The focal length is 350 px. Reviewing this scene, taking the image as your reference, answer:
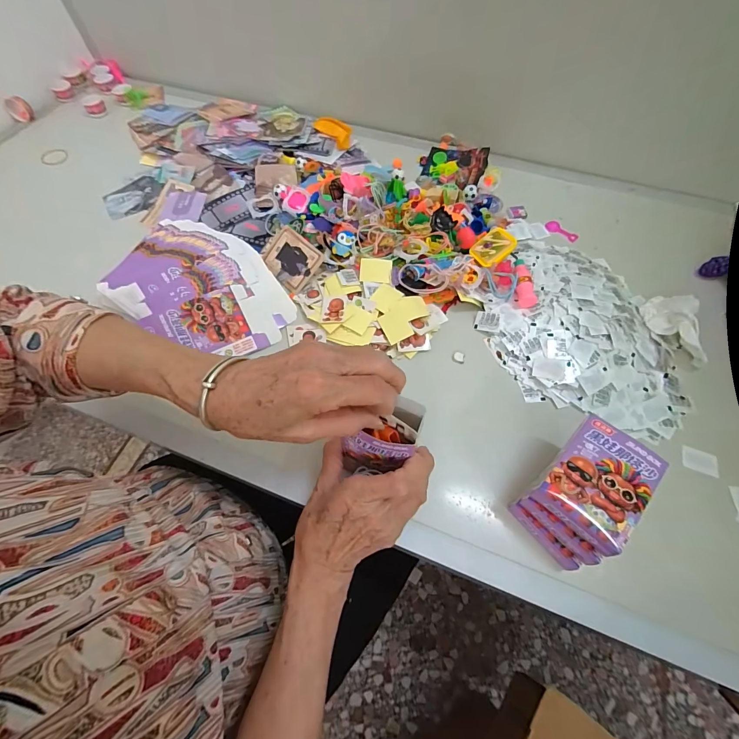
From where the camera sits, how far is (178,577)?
26.5cm

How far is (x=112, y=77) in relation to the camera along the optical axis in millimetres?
691

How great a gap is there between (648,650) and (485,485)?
6.58 inches

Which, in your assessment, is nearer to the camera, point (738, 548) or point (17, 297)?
point (17, 297)

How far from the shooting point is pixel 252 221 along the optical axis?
50.8 cm

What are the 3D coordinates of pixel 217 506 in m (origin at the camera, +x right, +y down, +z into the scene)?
(-0.162, 0.146, 0.370)

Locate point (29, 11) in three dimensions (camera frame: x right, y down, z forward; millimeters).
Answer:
(-588, -618, 601)

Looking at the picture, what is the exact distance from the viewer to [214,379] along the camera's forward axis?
22.7cm

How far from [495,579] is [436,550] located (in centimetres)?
5.4

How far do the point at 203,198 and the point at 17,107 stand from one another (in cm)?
45.6

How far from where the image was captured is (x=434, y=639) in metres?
0.796

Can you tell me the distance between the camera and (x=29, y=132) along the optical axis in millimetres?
630

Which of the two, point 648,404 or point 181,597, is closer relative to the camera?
point 181,597

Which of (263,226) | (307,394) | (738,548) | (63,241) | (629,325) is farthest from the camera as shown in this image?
(63,241)

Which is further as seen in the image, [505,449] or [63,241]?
[63,241]

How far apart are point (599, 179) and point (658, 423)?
1.400 ft

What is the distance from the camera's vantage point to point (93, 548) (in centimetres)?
22.5

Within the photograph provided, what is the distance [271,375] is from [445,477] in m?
0.219

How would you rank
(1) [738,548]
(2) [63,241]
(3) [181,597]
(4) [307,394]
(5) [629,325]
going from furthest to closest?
1. (2) [63,241]
2. (5) [629,325]
3. (1) [738,548]
4. (3) [181,597]
5. (4) [307,394]

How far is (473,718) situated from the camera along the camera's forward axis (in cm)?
71.9

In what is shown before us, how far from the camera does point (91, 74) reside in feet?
2.257

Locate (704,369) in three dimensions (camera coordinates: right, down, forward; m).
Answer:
(0.379, 0.000, 0.394)

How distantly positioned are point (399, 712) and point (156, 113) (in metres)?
1.286
